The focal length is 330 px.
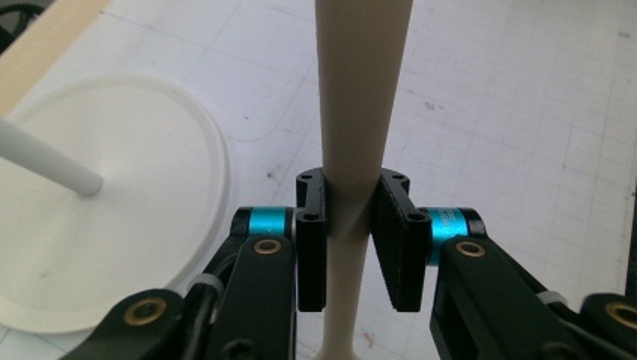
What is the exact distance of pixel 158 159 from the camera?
0.257 meters

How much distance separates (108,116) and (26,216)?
0.317ft

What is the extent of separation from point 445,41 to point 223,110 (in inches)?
8.52

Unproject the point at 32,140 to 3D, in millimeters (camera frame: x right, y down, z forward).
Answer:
(-171, -24, 194)

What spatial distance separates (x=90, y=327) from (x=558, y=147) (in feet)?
1.211

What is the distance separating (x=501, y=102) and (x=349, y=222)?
0.794 ft

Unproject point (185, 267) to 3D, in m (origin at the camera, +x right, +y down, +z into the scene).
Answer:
(-0.094, 0.062, 0.228)

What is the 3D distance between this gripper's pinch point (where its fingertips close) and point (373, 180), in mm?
22

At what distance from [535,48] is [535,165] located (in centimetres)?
12.2

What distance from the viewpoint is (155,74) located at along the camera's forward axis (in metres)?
0.302

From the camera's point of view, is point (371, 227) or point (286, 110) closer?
point (371, 227)

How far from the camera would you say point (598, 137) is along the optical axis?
264 mm

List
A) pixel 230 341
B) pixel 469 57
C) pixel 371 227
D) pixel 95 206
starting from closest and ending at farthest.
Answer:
pixel 230 341 < pixel 371 227 < pixel 95 206 < pixel 469 57

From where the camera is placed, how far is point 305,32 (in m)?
0.317

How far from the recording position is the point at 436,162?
10.25 inches

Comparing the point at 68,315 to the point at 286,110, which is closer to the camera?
the point at 68,315

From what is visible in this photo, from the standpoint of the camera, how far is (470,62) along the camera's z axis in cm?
29.6

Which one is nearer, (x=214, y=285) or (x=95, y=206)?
(x=214, y=285)

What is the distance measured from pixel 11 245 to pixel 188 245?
0.130m

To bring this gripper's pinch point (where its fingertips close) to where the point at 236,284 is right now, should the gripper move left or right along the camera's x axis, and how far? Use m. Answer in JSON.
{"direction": "left", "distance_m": 0.024}

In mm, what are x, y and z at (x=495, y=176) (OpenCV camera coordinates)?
(138, -3, 255)

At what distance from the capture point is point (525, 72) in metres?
0.290

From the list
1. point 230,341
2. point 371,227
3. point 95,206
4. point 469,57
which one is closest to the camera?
point 230,341

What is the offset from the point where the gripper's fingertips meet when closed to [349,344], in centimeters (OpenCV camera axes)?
(0.8, 8.6, 7.0)

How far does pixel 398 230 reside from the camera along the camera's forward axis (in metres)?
0.078

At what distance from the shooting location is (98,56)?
0.313 meters

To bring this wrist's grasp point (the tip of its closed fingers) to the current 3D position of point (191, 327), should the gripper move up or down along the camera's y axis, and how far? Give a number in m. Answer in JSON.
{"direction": "down", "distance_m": 0.018}
